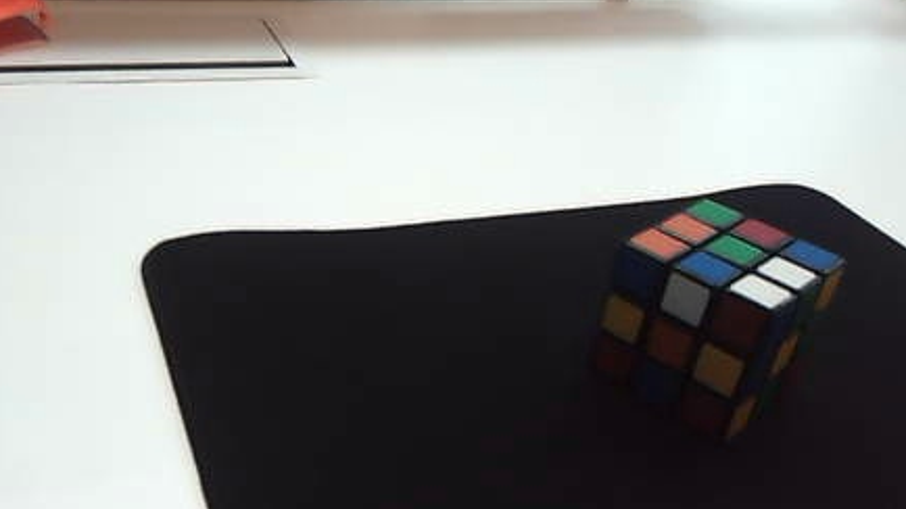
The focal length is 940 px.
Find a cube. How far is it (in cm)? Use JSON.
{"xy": [717, 299], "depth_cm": 30.8}
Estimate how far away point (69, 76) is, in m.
0.547
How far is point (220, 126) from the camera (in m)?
0.514
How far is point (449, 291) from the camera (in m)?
0.395
